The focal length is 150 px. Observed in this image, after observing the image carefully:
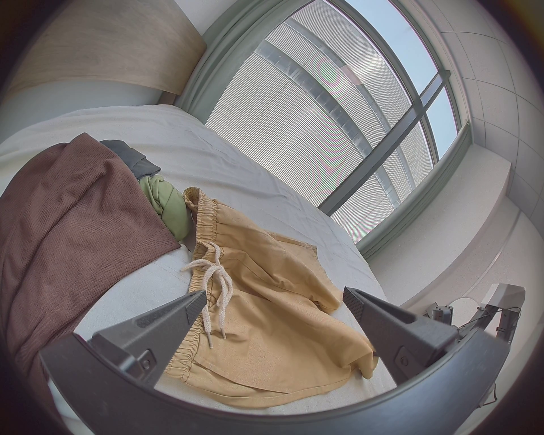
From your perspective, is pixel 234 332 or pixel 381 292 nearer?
pixel 234 332

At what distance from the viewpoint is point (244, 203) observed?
1.480 ft

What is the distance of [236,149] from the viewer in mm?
892

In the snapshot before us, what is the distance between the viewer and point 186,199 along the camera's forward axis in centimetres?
23.1

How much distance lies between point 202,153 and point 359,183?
1343mm

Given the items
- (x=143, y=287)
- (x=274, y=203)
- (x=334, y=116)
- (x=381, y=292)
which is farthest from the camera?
(x=334, y=116)

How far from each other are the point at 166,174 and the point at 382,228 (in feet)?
6.571

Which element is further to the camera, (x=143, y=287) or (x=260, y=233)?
(x=260, y=233)

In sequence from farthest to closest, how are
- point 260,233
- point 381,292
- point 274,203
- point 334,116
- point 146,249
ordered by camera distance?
point 334,116, point 381,292, point 274,203, point 260,233, point 146,249

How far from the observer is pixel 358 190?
1333mm

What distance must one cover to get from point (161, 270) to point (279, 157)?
1170 mm

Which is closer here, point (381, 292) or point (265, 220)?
point (265, 220)

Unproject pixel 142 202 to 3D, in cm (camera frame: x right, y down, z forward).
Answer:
(-18.1, -2.2, 16.4)

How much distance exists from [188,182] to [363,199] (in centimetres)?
159.7

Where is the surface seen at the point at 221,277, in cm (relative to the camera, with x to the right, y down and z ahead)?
(-6.6, 7.9, 18.0)

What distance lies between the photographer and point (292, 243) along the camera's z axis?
470 mm

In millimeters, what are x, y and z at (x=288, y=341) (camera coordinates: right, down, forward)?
(29, 215, 209)

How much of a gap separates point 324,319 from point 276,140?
1.163 m

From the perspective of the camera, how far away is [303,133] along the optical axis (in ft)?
3.502

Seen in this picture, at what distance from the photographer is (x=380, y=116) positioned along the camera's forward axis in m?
1.024

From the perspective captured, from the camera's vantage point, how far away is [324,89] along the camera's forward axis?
2.903ft

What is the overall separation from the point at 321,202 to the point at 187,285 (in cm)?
148.9

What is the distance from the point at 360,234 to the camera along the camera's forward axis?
1.652m
